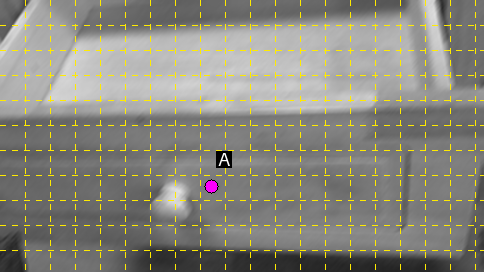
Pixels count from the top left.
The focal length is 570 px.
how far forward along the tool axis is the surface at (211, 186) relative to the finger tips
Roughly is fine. 21 cm
